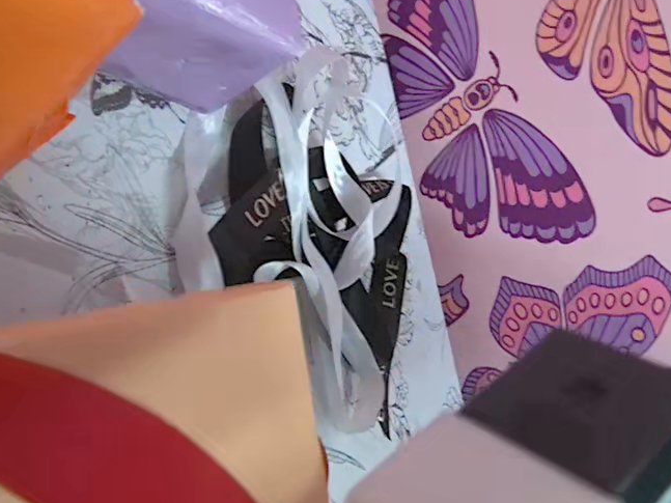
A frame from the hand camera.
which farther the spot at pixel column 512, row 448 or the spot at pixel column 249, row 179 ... spot at pixel column 249, row 179
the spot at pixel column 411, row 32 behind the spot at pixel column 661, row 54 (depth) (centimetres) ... 10.9
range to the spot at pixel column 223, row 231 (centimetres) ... 37.3
